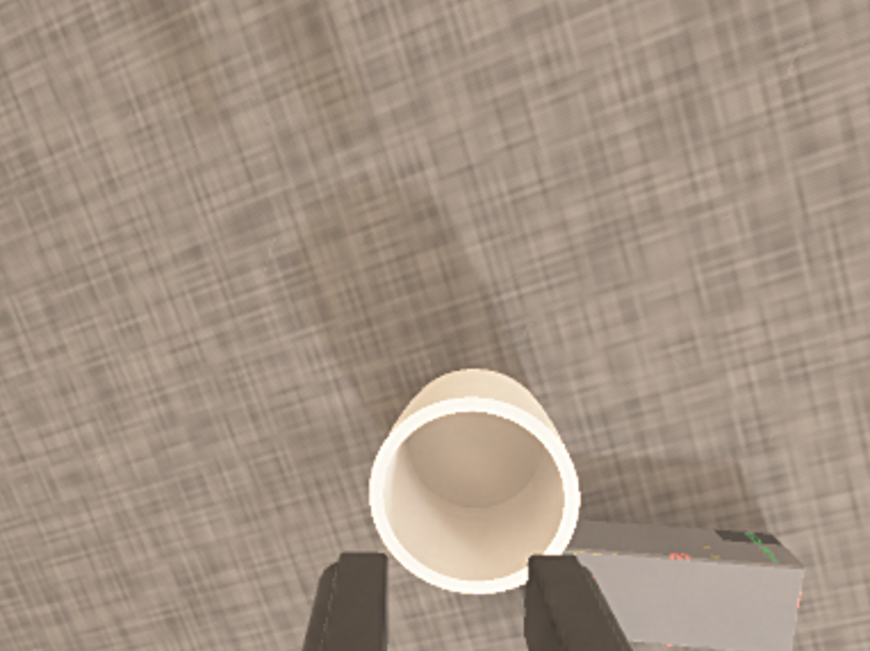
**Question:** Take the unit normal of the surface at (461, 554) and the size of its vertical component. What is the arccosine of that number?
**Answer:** Approximately 89 degrees

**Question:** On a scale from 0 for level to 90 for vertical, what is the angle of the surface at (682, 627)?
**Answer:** Approximately 0 degrees

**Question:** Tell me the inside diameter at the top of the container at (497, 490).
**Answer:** Approximately 47 millimetres

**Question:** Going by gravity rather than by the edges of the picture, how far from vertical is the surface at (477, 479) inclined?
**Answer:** Approximately 90 degrees

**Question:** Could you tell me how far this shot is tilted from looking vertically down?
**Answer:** Approximately 7 degrees

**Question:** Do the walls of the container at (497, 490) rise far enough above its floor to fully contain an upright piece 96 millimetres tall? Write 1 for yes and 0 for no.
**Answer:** 0

